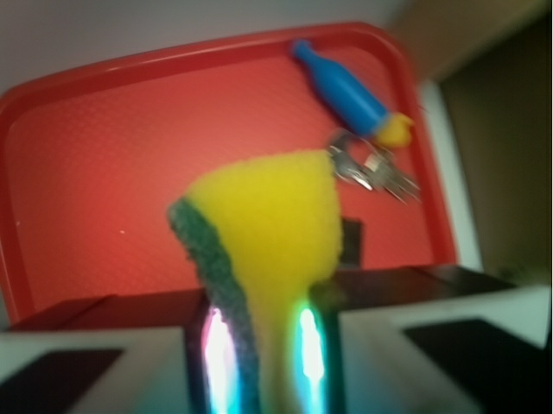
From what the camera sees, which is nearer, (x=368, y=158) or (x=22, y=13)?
(x=22, y=13)

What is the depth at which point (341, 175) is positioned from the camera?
0.260 metres

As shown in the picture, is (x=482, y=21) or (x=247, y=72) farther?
(x=247, y=72)

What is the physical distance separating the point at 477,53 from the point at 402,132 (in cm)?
9.2

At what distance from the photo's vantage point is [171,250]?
24.5 cm

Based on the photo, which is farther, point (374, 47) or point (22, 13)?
point (374, 47)

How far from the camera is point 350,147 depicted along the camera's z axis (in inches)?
10.32

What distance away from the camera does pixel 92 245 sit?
0.238 meters

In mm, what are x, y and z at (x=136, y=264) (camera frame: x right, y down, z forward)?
(-108, 46, 241)

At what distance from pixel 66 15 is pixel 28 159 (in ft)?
0.410

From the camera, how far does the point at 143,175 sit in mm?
244

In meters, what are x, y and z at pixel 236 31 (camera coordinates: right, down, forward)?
(-0.023, -0.157, 0.241)

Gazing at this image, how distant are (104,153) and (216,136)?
98 millimetres

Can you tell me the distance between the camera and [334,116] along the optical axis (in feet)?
0.869

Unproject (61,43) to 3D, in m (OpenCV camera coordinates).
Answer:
(-0.157, -0.131, 0.204)

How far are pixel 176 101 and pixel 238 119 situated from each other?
0.188ft

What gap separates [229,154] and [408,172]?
6.78 inches

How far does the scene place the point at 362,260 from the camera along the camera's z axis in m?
0.264

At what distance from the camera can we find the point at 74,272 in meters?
0.235

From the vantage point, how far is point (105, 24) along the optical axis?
0.661 ft

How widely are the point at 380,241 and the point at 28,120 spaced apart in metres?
0.338
